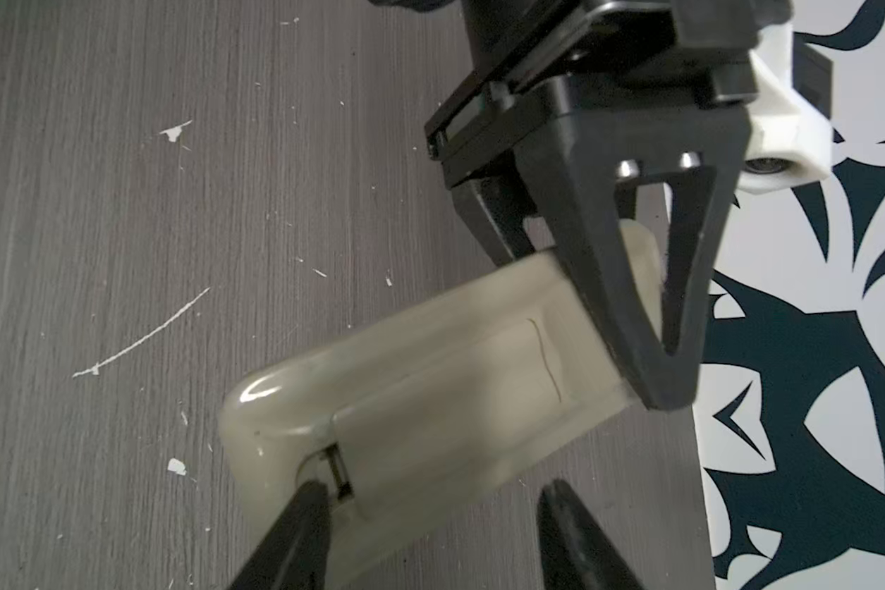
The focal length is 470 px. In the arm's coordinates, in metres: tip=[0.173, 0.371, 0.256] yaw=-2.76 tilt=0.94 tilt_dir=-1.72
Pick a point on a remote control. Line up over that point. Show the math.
Remote control: at (436, 383)
Spot straight below the gripper: (394, 492)
Offset right in the picture ≈ 0.008 m
Offset up in the picture ≈ 0.023 m
Picture right, in the arm's axes = (cos(yaw), sin(yaw)) = (cos(-2.76), sin(-2.76)) = (-0.928, -0.372)
Picture up, in the arm's axes = (-sin(yaw), cos(yaw)) = (0.372, -0.928)
Move = offset right * picture right + offset up * picture up = 0.008 * (-0.928, -0.372) + 0.023 * (0.372, -0.928) = (0.001, -0.024) m
Goal = tip + move = (0.173, 0.371) + (0.001, -0.024) = (0.174, 0.347) m
Distance to move = sqrt(0.001^2 + (-0.024)^2) = 0.024 m
Lined up before moving (within 0.02 m)? 0.024 >= 0.02, so no
